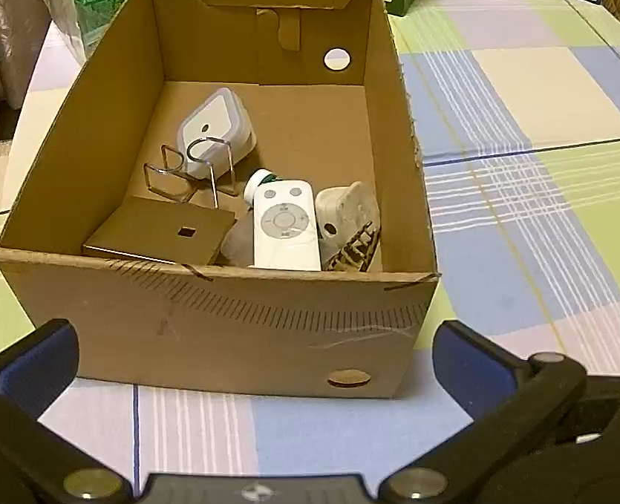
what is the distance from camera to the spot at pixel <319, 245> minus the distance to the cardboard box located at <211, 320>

10.3 centimetres.

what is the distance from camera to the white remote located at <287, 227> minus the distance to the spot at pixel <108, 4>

-13.3 centimetres.

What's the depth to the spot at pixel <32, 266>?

24.3 centimetres.

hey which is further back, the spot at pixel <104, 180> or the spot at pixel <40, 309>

The spot at pixel <104, 180>.

